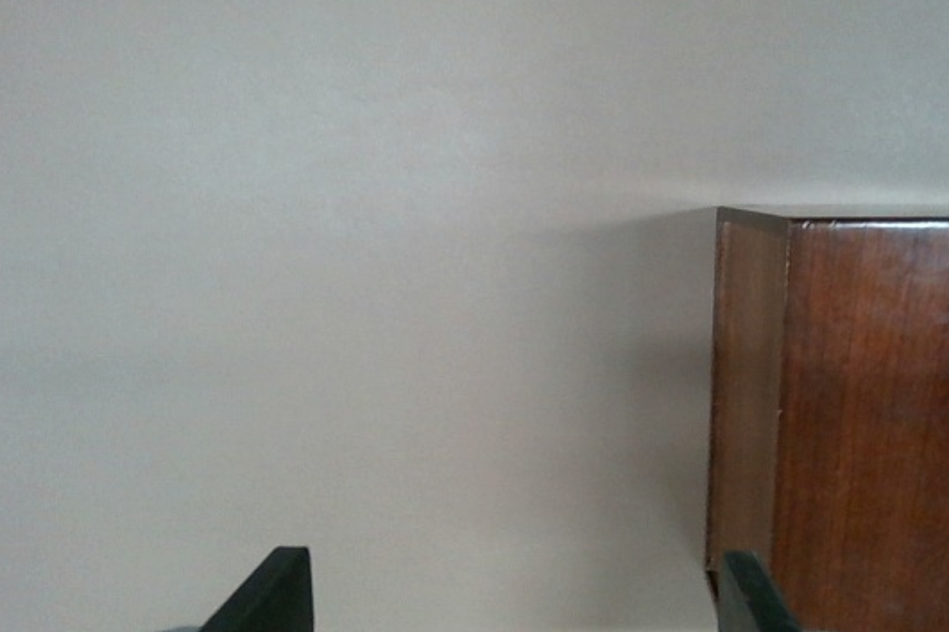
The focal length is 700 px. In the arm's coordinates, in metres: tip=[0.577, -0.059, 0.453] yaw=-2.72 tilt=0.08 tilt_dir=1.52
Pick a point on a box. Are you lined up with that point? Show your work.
Box: at (948, 425)
Where the gripper would land: (566, 311)
Error right in the image ≈ 0.231 m
Error up in the image ≈ -0.041 m
Image right, in the arm's axes = (cos(yaw), sin(yaw)) = (cos(-2.72), sin(-2.72)) = (-0.912, -0.409)
Image up, in the arm's axes = (-sin(yaw), cos(yaw)) = (0.409, -0.912)
Move = error right * image right + error up * image up = 0.231 * (-0.912, -0.409) + (-0.041) * (0.409, -0.912) = (-0.227, -0.057) m
New position = tip + move = (0.577, -0.059) + (-0.227, -0.057) = (0.350, -0.116) m
Length of the move = sqrt((-0.227)^2 + (-0.057)^2) = 0.234 m
Lined up (within 0.02 m)? 0.234 >= 0.02, so no
